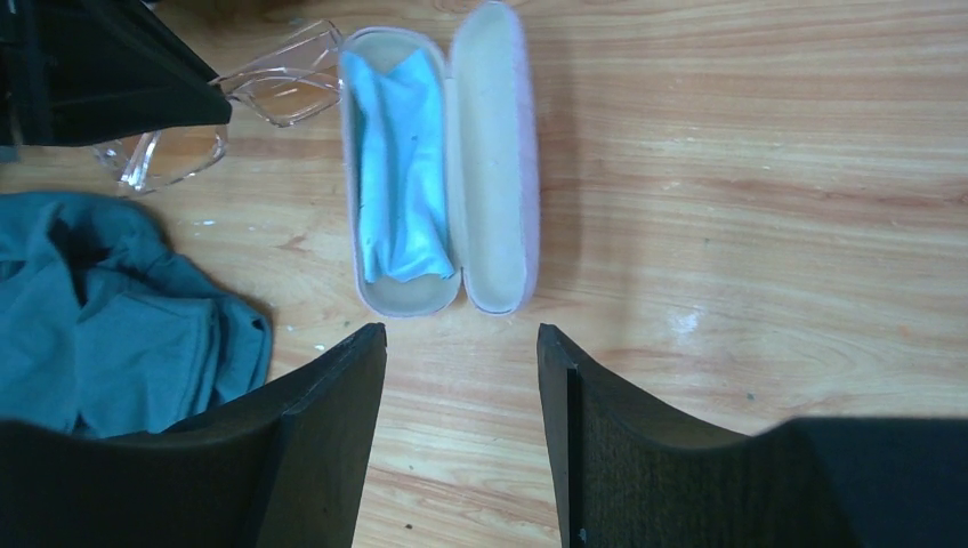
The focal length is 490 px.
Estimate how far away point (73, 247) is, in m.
0.36
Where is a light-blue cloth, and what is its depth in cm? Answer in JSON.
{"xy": [401, 231], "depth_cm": 27.2}
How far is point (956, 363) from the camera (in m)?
0.22
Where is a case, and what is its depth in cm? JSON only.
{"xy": [485, 71], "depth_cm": 25.8}
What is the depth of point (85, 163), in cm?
38.5
